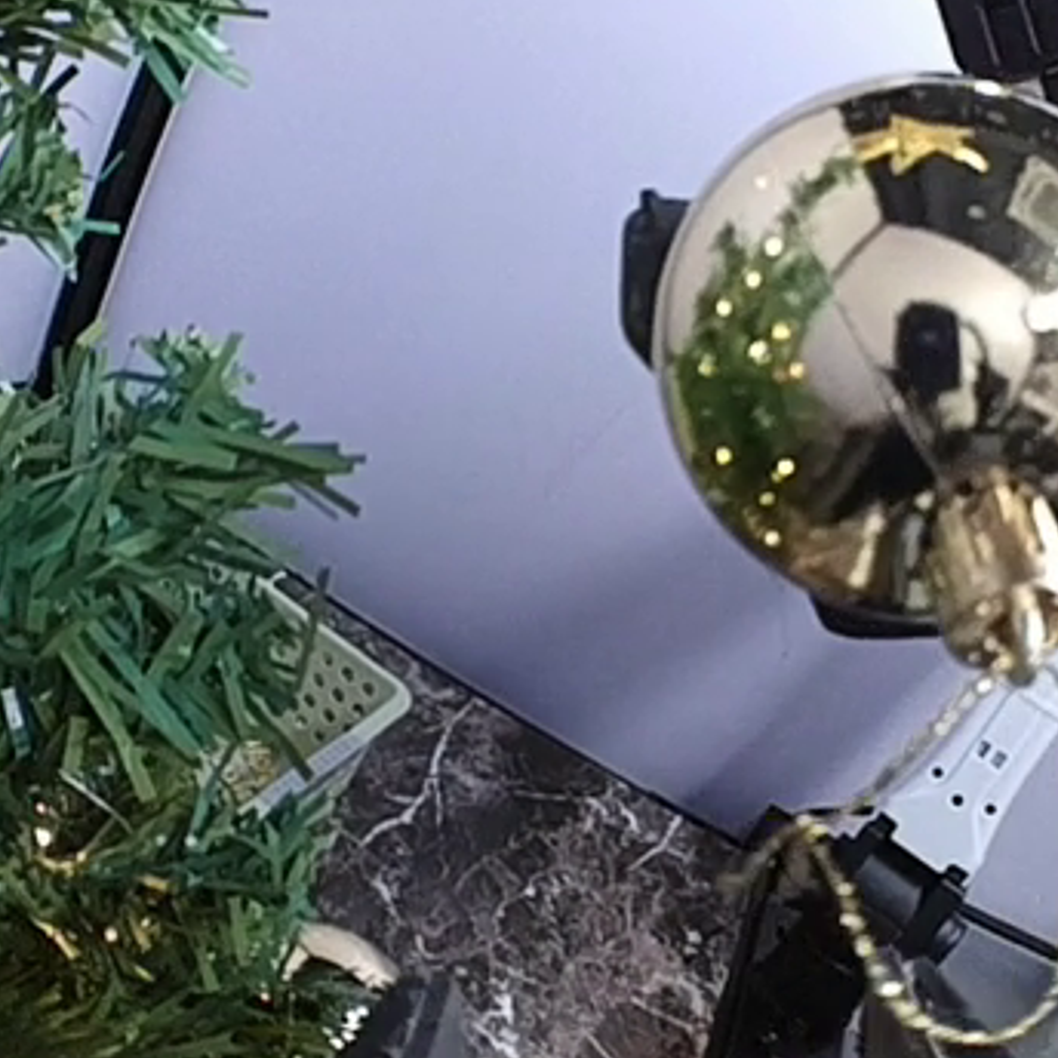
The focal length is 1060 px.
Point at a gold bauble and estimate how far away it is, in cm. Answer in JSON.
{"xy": [924, 367], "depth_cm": 7.5}
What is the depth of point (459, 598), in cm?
82.1
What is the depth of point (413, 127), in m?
0.761
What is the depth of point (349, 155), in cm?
77.8
